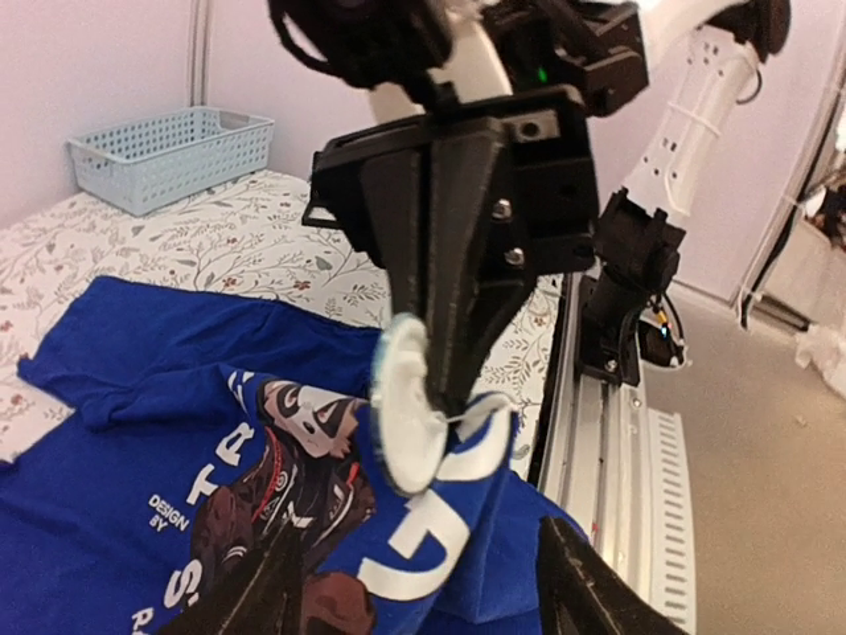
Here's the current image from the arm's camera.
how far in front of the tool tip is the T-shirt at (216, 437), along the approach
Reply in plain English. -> The approach depth from the fingertips to the T-shirt is about 14.6 cm.
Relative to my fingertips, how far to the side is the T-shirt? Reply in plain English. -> Measured sideways from the fingers, the position of the T-shirt is 13.5 cm left.
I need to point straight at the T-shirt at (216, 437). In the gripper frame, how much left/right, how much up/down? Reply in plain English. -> Aligning the claw with the T-shirt at (216, 437) in the tool frame takes 13.5 cm left and 10.5 cm down.
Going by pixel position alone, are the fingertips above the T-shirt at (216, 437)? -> No.
